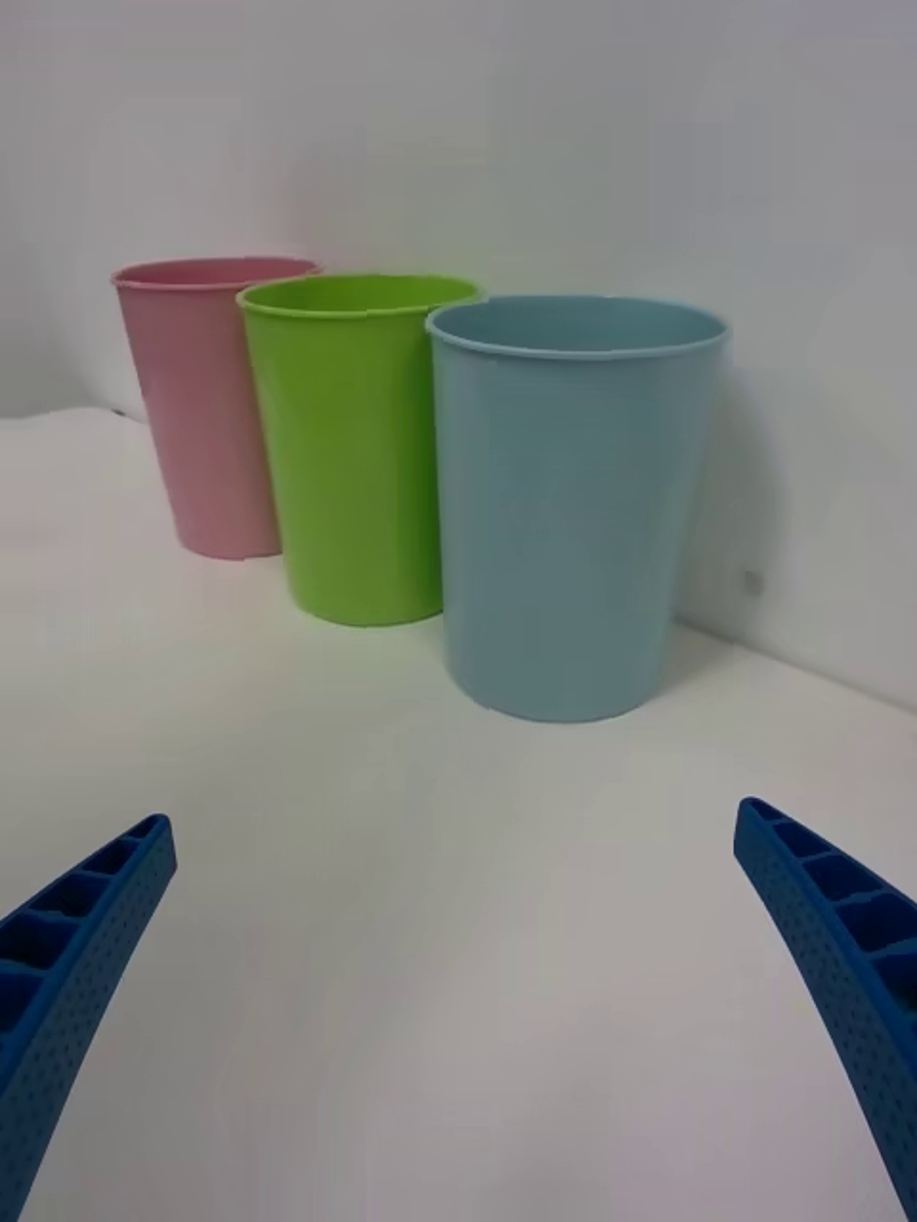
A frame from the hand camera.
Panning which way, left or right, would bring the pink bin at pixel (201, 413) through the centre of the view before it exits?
left
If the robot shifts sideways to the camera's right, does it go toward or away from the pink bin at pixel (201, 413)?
away from
